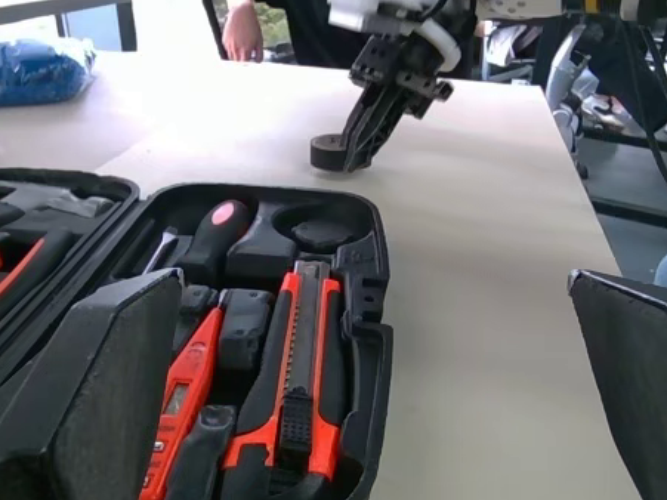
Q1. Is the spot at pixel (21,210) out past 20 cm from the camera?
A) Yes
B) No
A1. A

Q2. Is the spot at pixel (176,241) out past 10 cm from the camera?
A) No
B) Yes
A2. B

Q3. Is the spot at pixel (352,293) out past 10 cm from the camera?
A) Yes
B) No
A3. A

